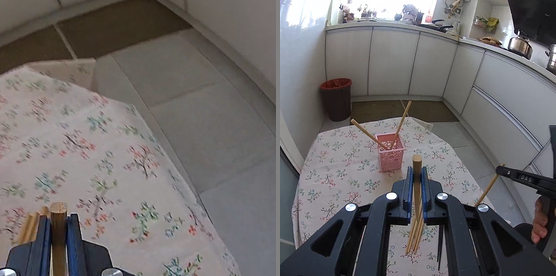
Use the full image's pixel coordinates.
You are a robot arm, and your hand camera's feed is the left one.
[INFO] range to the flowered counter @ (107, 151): 38.9 centimetres
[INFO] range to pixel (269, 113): 75.0 centimetres
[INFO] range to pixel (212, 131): 72.6 centimetres
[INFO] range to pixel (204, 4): 81.3 centimetres
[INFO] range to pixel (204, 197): 61.8 centimetres
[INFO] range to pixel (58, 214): 11.3 centimetres
